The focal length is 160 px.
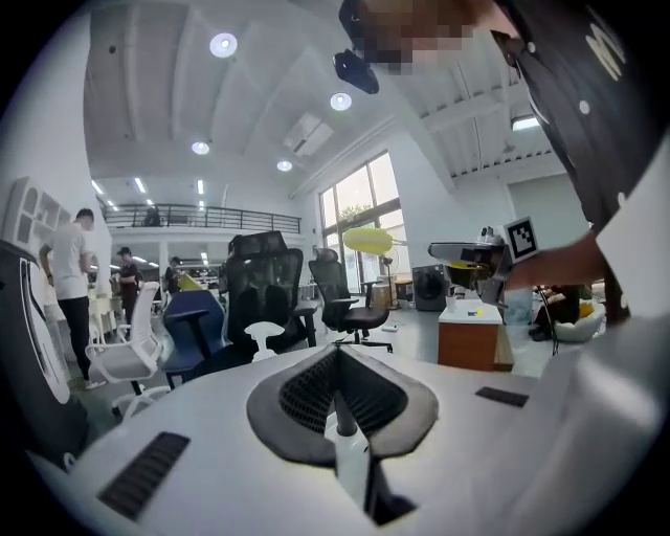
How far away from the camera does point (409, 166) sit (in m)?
3.350

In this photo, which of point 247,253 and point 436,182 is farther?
point 436,182

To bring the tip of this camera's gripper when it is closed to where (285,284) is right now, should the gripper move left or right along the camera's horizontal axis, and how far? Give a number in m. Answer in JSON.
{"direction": "left", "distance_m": 0.318}

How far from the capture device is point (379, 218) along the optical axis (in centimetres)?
446.0

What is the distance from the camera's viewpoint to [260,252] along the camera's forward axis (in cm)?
96.0

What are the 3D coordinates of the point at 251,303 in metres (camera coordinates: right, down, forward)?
(-0.505, 0.216, 0.871)

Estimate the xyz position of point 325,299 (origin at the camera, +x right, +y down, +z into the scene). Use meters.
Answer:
(-0.103, 0.303, 1.434)

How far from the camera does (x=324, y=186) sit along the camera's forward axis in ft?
19.292

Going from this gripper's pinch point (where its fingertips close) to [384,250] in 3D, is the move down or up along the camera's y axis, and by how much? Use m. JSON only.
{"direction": "up", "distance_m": 0.084}

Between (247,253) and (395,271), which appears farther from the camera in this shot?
(395,271)

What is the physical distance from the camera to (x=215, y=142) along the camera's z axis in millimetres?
3731

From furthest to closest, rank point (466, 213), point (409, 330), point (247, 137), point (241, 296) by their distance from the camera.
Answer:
point (247, 137)
point (466, 213)
point (409, 330)
point (241, 296)

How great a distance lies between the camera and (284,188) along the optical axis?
6435 millimetres

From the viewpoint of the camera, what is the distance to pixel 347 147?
4129 millimetres

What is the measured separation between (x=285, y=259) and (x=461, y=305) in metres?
1.461

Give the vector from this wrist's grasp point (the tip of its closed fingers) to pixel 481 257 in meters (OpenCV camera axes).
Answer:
(0.246, -0.071, 0.111)

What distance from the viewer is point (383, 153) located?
403.3cm

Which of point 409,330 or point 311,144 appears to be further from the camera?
point 311,144

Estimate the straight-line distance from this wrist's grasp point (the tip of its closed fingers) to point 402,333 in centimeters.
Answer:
219.3

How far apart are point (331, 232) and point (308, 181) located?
2.239 meters

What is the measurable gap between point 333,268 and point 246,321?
1.074m

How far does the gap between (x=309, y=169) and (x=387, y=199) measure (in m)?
3.354

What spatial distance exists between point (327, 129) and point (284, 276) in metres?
5.037

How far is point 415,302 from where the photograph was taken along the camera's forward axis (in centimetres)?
289.1

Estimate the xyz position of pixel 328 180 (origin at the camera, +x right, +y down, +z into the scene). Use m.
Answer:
(-0.306, -3.309, 5.606)

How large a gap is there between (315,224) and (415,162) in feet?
13.538

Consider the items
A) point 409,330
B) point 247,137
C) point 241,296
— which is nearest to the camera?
point 241,296
